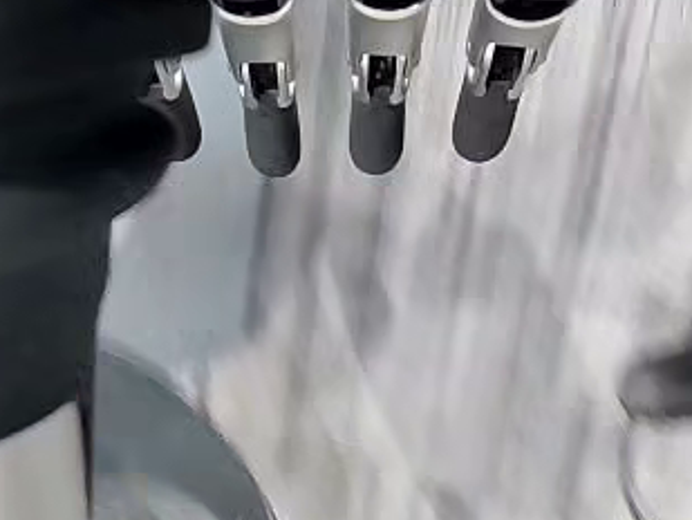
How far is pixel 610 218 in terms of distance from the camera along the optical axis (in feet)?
1.99

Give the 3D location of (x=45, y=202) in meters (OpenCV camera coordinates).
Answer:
(-0.025, -0.005, 0.058)

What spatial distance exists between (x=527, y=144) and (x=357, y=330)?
244mm

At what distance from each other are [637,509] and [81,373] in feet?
2.15

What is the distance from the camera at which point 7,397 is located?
6.3 centimetres

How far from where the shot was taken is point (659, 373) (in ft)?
1.91

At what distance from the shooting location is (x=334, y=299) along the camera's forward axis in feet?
2.40

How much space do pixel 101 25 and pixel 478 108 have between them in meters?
0.13

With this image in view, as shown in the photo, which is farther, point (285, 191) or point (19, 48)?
point (285, 191)

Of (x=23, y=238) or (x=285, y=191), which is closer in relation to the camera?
(x=23, y=238)

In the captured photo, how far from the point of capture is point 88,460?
3.04 inches

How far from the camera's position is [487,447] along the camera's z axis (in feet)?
2.21

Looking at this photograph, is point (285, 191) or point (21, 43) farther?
point (285, 191)

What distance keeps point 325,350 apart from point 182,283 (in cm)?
20.0

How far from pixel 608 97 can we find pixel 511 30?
501 millimetres

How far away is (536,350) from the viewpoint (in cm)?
64.5

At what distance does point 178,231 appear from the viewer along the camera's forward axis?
1.917ft

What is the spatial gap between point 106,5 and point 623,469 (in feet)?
2.16

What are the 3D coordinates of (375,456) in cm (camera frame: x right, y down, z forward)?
(3.1, 20.7, 72.9)

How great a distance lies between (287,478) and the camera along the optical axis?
2.583 ft

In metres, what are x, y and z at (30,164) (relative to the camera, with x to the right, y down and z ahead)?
(-0.025, -0.007, 0.056)
